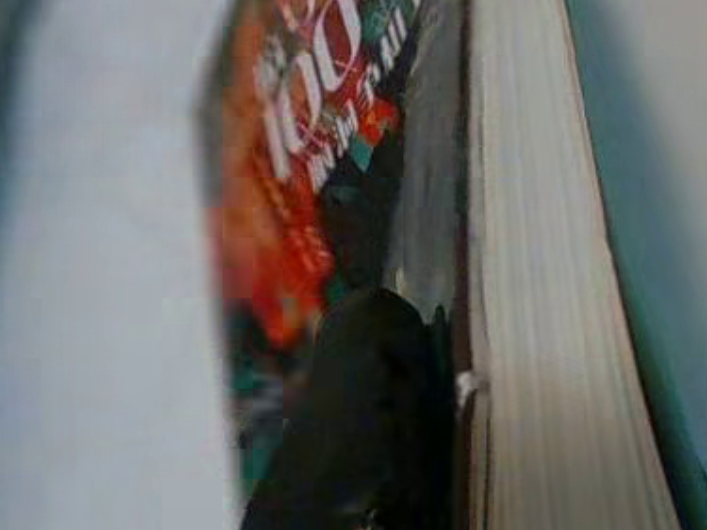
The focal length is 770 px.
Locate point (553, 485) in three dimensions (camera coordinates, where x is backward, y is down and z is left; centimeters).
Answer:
(-6.8, 2.0, -1.8)

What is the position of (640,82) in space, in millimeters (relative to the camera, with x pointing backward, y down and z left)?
(-156, -39, -61)

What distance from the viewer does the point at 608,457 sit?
68 mm

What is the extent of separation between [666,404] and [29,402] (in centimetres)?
19.7

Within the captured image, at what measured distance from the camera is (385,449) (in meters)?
0.067

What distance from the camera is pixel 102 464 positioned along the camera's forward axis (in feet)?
0.659

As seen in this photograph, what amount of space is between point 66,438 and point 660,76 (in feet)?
0.574

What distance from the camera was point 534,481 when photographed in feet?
0.224

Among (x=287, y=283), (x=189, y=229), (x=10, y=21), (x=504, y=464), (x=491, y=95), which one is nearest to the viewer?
(x=504, y=464)

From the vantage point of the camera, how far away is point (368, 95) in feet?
0.459

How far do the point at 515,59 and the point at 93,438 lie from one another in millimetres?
157

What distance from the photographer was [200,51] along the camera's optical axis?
246mm

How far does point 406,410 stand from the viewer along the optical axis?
0.072 m

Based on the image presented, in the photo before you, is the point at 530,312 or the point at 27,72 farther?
the point at 27,72

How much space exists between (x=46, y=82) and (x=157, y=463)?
0.543 ft

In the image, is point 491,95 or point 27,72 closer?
point 491,95

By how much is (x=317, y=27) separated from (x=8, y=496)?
0.151 meters

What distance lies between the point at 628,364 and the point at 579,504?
1.5 cm

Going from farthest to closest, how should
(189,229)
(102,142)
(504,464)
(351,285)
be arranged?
(102,142) > (189,229) > (351,285) > (504,464)

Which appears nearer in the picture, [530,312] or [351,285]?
[530,312]

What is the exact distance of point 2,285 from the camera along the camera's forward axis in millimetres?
253

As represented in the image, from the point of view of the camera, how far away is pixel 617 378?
73 millimetres

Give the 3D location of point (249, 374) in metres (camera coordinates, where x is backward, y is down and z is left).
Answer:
(-0.179, 0.025, 0.024)
